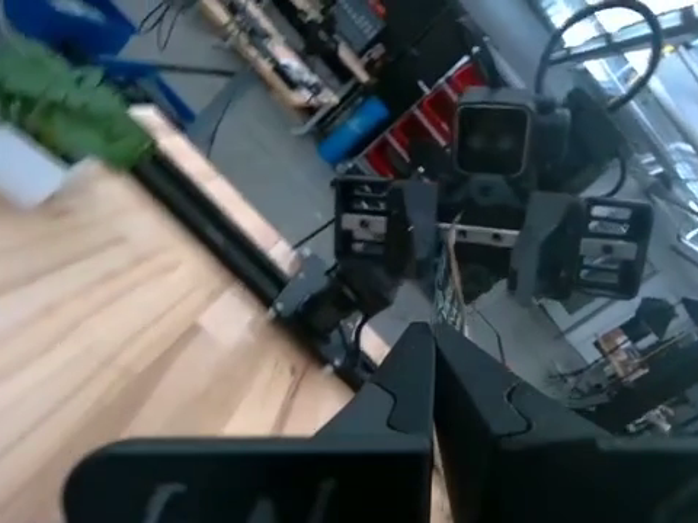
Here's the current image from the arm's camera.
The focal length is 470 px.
I need to know which is nearer the camera, the spot at (384,119) or the spot at (521,249). spot at (521,249)
I need to know which is nearer the camera, the spot at (182,240) or the spot at (532,220). spot at (532,220)
I need to know which is nearer the camera, the spot at (303,208) or the spot at (612,401). spot at (612,401)
Range to the spot at (48,241)? In inches, please. Leave out the unit. 17.6
Tell me how far it is between the spot at (532,220) and the spot at (384,119). In inches, please. Leave out the unit. 165.8
